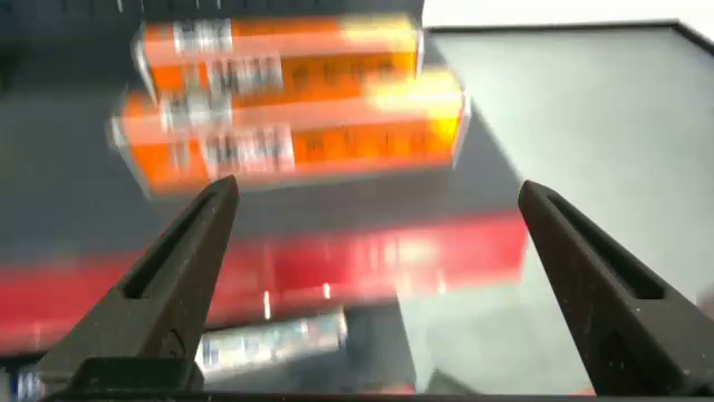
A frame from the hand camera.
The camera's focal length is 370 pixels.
The camera is separated from the spot at <471, 185> by 23.1 cm.
The estimated depth of the orange boxes near <289, 127> from the camera is 20.7 cm.
The distance from the camera to the spot at <513, 265> exceeds that to the spot at <594, 343> by 15.0 cm.
The z-distance from the camera to the spot at <675, 327> is 7.0 cm.
